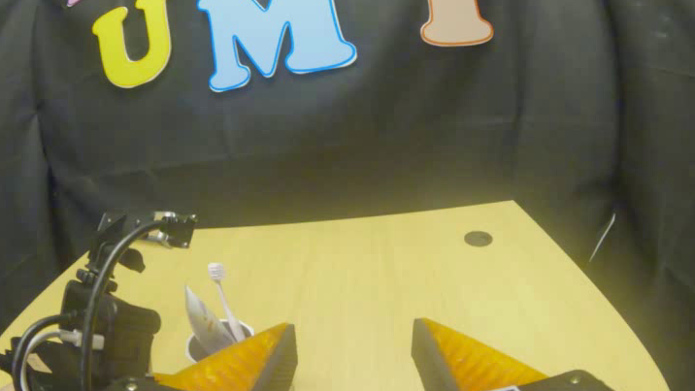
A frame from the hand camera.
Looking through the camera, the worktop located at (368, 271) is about 505 millimeters away.
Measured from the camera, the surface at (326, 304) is 438 millimeters away.
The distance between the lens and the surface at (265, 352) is 112 millimeters.
